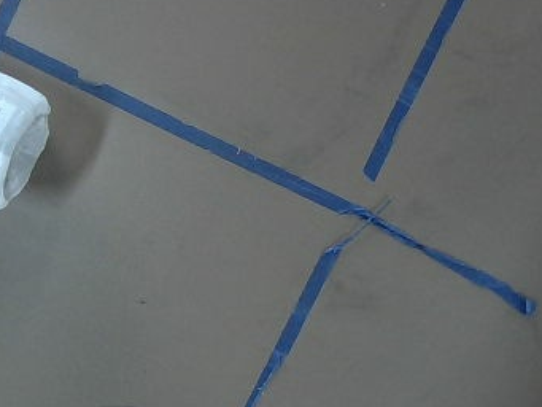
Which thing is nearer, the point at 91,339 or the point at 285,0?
the point at 285,0

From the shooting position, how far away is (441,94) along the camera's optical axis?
1.521 ft

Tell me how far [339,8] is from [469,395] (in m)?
0.266

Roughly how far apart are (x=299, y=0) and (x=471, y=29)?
110 millimetres

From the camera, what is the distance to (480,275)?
48.0 cm

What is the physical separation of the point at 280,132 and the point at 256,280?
0.315 ft

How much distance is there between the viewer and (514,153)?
1.539ft

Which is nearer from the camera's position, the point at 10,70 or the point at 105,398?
the point at 10,70

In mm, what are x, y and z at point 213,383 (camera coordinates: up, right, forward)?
(-116, -37, 489)

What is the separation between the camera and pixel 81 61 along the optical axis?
1.507 ft

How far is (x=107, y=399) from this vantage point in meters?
0.490

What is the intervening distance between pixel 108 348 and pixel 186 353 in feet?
0.163

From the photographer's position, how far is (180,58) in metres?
0.459

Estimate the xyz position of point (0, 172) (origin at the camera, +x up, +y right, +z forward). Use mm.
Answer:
(17, -146, 406)

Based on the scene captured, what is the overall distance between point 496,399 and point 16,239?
327 millimetres

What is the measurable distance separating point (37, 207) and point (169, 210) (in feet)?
0.270

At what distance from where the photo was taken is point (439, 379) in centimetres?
49.0

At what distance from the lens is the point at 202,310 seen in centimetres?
48.2

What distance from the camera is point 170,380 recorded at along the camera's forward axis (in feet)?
1.602

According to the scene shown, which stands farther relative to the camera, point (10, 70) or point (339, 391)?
point (339, 391)

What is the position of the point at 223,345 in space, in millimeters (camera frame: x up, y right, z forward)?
(-91, -30, 485)
